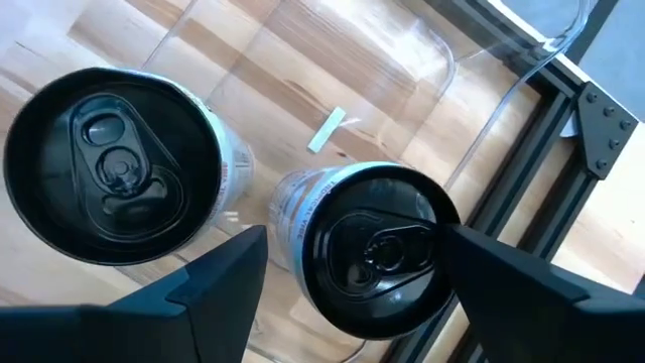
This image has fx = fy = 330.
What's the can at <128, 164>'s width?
Maybe 5 cm.
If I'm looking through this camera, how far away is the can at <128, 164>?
Depth: 9 cm.
